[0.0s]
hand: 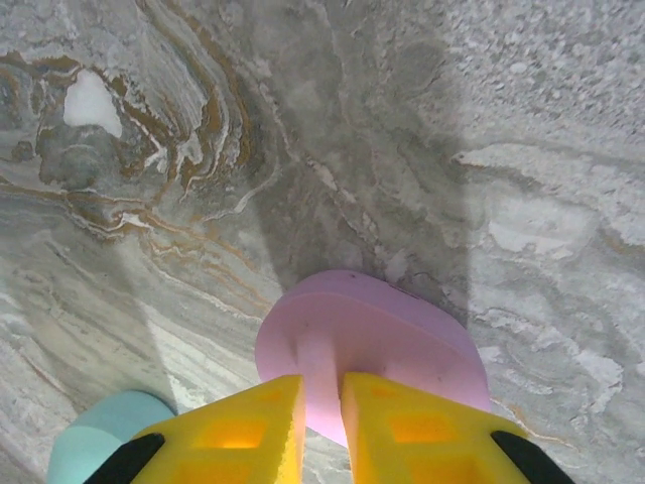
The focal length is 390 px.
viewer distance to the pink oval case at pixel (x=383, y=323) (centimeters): 9.0
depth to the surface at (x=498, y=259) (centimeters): 10.3
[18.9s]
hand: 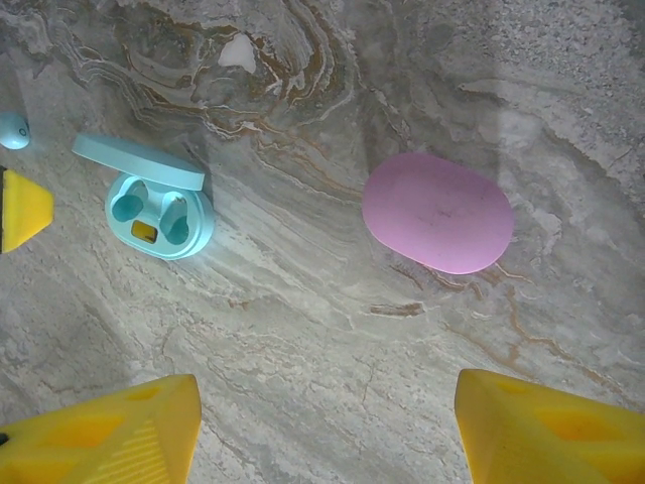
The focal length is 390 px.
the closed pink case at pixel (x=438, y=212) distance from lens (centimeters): 14.9
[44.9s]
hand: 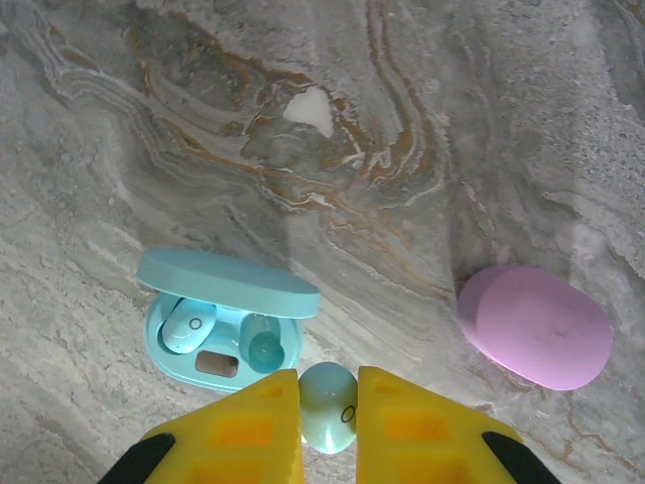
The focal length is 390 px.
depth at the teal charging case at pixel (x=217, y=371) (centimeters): 14.7
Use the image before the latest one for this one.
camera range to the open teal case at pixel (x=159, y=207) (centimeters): 19.5
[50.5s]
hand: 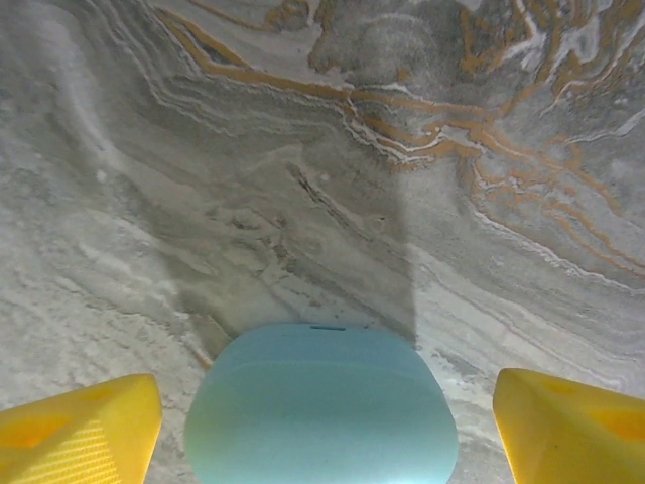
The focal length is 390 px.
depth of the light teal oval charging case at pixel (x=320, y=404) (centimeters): 7.9
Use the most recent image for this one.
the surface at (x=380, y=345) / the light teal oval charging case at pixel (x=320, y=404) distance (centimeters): 2.0
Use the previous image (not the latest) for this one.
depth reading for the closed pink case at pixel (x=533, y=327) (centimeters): 14.8
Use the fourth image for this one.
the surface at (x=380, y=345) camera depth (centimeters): 9.1
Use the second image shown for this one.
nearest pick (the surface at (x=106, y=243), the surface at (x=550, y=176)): surface at (x=550, y=176)
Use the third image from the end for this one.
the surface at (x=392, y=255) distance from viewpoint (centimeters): 18.2
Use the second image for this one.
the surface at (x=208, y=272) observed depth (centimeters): 20.8
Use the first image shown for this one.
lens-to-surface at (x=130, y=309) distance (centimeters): 13.8
